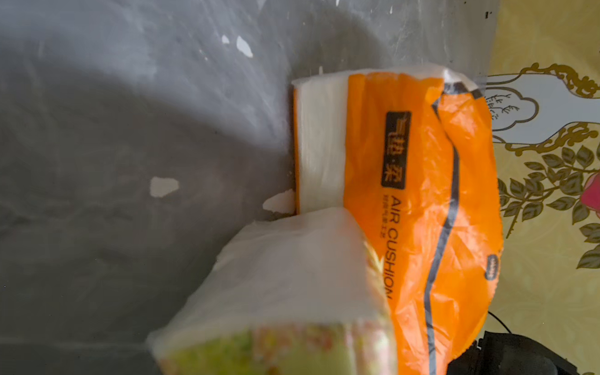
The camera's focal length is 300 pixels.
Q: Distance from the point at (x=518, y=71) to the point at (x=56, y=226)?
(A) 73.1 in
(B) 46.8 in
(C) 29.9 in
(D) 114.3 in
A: (C) 29.9 in
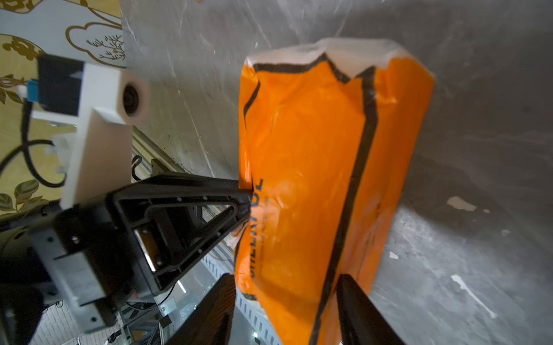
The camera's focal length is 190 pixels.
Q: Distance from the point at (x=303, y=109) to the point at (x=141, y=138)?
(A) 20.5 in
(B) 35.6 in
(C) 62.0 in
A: (A) 20.5 in
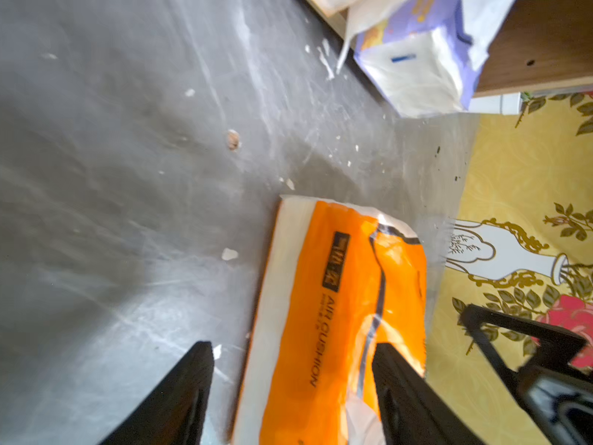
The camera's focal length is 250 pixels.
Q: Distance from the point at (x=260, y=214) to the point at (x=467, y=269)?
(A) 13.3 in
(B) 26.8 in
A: (B) 26.8 in
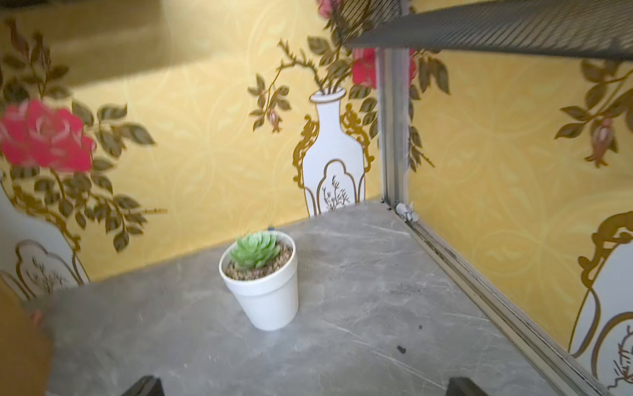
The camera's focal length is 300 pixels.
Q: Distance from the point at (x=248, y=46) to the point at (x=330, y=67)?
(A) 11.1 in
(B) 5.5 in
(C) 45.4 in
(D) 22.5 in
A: (B) 5.5 in
